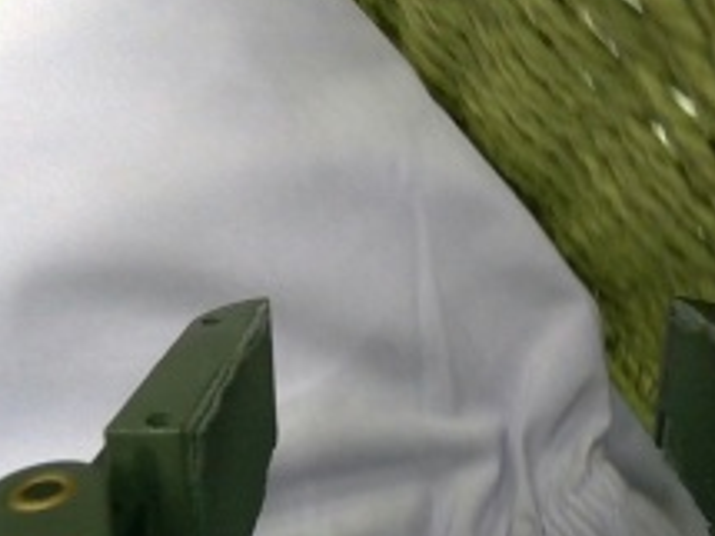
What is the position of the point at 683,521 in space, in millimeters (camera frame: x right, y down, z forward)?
(61, 47, 129)

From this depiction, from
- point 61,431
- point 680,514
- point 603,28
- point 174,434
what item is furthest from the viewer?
point 61,431

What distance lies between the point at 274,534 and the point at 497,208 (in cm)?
8.0

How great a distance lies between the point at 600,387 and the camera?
0.148m

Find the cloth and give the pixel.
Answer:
(121, 234)

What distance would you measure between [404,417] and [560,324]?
3.8 cm

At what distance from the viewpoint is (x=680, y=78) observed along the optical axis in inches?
3.24

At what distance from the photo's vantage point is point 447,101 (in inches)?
6.05

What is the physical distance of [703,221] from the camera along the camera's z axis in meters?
0.096

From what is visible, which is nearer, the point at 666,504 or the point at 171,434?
the point at 171,434

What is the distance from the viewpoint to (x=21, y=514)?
0.064m

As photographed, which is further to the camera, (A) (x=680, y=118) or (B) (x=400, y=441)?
(B) (x=400, y=441)

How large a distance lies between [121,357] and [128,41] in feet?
0.218

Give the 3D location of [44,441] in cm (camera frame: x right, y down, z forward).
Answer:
(-6.4, 3.6, 15.1)

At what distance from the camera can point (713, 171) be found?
0.287 feet

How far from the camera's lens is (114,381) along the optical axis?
15.2 cm

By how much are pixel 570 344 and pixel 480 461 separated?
0.031 metres

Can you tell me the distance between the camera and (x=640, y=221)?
10.5 centimetres
